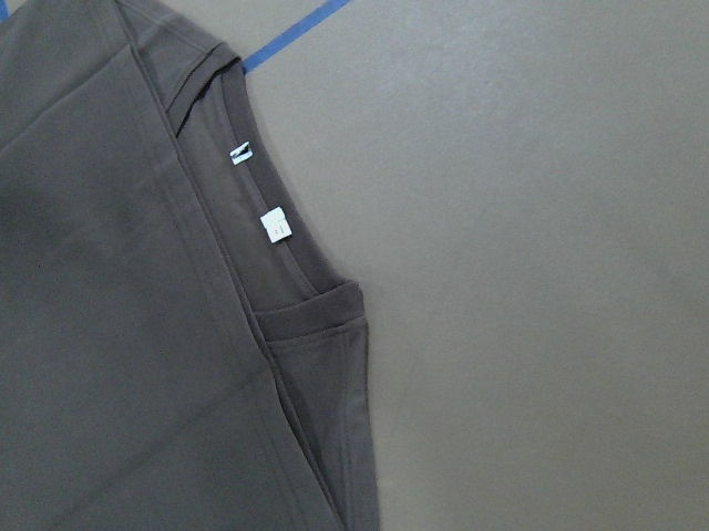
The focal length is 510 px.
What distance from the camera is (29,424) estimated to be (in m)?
0.318

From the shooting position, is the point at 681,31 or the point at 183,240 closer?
the point at 681,31

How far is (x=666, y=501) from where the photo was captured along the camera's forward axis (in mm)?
203

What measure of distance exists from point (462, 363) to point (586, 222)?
86 mm

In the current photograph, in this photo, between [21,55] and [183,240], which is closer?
[183,240]

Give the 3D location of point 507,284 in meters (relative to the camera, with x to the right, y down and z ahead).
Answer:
(0.071, 0.010, 0.241)

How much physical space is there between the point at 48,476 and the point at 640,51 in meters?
0.397

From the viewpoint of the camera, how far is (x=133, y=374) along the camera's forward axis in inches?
11.81

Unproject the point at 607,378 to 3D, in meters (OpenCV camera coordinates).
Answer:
(0.108, 0.049, 0.219)

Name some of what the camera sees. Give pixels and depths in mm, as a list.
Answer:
- collar [290, 224]: 286 mm

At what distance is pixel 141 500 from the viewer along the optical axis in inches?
11.02

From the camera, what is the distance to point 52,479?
30.3 centimetres

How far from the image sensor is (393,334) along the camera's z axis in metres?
0.254

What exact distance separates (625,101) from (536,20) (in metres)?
0.064

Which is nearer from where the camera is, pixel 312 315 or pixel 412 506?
pixel 412 506

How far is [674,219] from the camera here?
0.224m

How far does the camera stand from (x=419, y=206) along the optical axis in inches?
10.39

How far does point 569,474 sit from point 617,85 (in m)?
0.179
